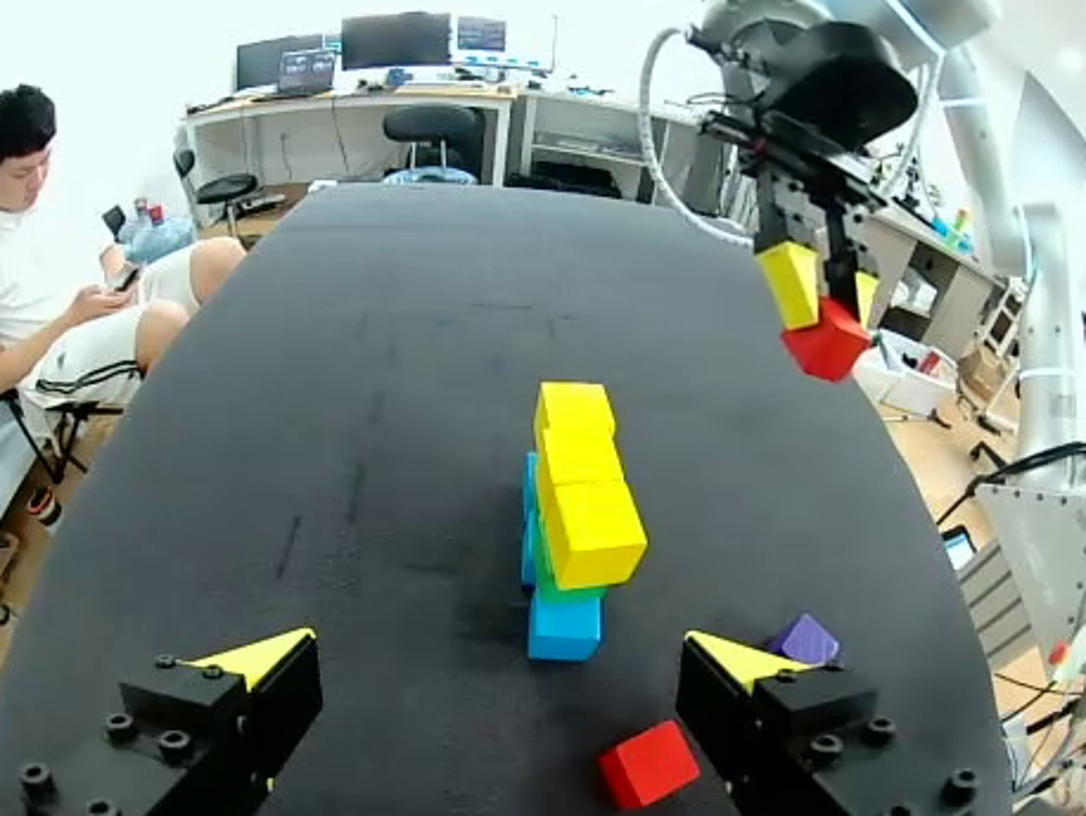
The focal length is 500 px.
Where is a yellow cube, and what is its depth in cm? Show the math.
Position in the image: (565, 404)
Edge pixels: (537, 415), (610, 415)
Span in the image = 610 - 537 = 73 px
Real span ≈ 3.4 cm
Distance from the camera = focal length * real span / span in the image = 500 * 3.4 / 73 = 23.3 cm
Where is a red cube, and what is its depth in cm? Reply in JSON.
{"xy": [646, 767], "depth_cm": 17.2}
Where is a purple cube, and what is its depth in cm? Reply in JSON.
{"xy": [802, 641], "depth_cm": 21.0}
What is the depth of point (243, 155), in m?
2.434
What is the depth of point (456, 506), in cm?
29.2
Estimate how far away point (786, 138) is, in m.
0.181
